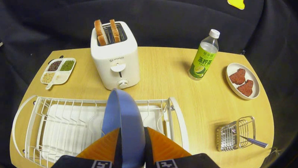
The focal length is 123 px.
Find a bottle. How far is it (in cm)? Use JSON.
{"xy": [204, 56], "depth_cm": 33.4}
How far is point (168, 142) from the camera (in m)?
0.100
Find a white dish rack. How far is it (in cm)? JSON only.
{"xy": [60, 127], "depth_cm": 29.4}
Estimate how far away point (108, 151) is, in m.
0.087
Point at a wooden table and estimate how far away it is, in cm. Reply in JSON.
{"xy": [176, 75], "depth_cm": 46.0}
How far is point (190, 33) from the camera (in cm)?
56.8
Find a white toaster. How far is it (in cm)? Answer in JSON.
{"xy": [115, 57], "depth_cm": 29.3}
